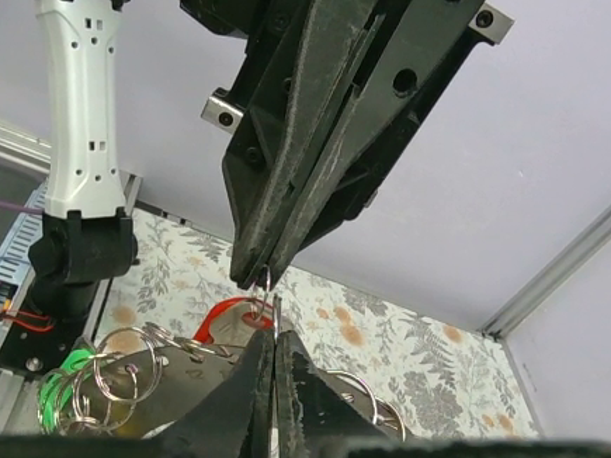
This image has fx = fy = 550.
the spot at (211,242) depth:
0.824 meters.
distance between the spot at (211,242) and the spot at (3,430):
0.412 meters.
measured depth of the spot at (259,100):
0.207 meters.
